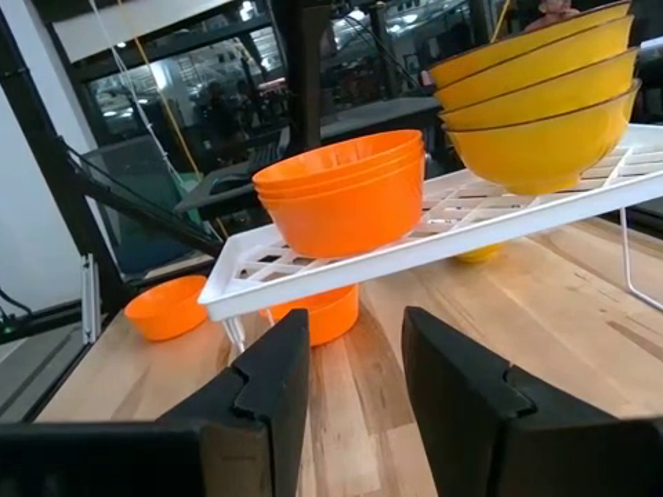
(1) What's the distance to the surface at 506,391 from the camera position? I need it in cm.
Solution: approximately 6.6 centimetres
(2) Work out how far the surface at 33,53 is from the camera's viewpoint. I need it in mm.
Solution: approximately 2772 millimetres
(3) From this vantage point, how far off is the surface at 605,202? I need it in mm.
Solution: approximately 265 millimetres
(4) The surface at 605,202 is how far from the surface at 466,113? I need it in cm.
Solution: approximately 9.6 centimetres
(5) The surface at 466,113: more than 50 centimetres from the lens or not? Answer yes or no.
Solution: no
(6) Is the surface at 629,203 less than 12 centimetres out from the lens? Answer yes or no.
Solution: no
